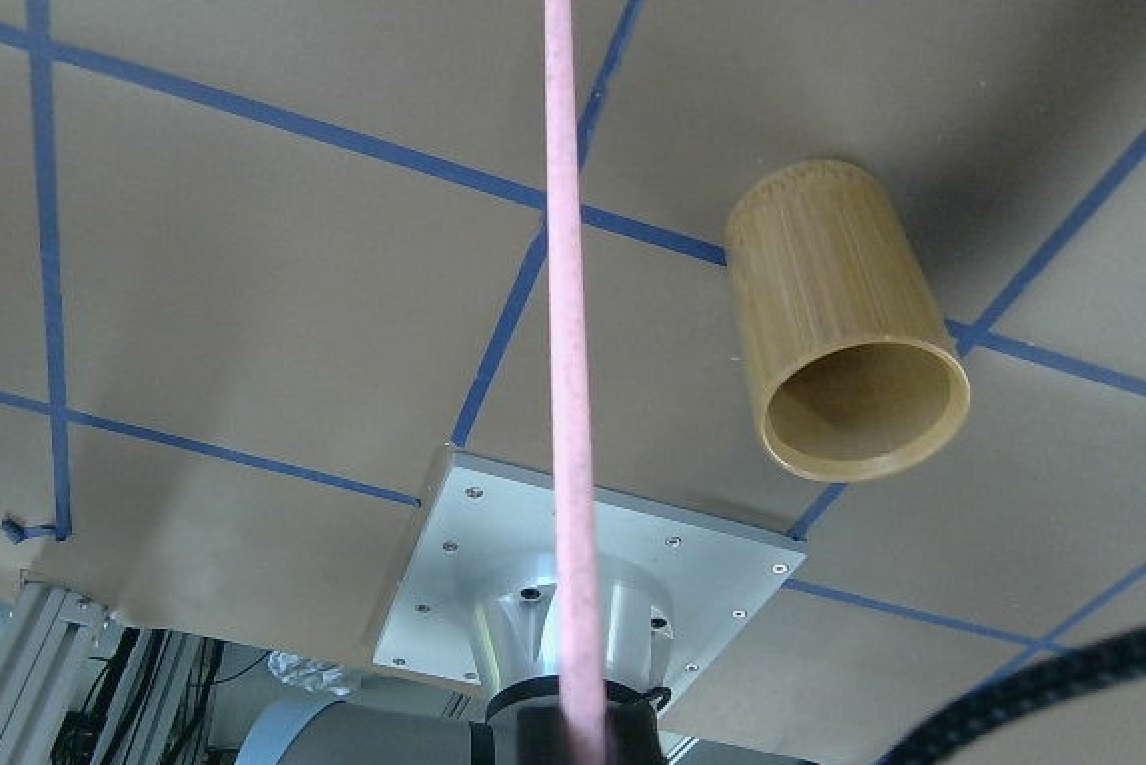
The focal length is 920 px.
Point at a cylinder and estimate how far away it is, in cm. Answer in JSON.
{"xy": [855, 374], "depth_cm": 43.3}
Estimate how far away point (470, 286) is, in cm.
49.2
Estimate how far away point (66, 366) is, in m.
0.548
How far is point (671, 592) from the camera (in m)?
0.662
